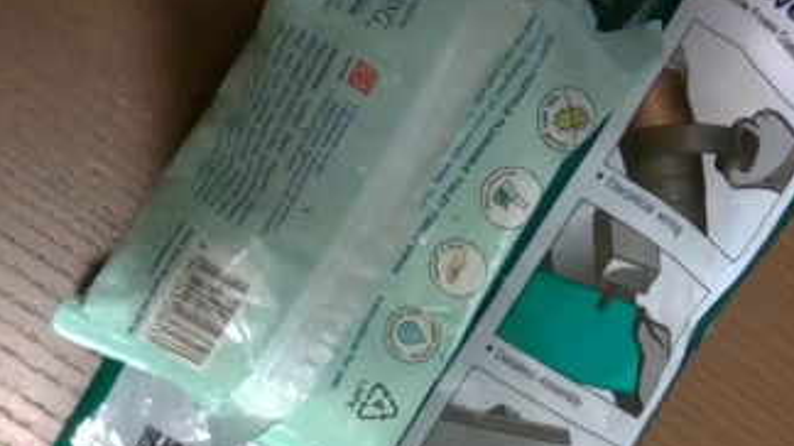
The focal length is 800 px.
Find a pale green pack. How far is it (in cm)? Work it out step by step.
Position in the image: (420, 86)
Edge pixels: (226, 81), (504, 260)
Size in pixels = sqrt((504 - 226)**2 + (260 - 81)**2) = 331 px
Real size ~ 6.9 cm
Distance = focal length * real size / size in pixels = 800 * 6.9 / 331 = 16.7 cm
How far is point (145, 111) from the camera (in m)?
0.185
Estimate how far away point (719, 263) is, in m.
0.202
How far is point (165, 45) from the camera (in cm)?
18.2
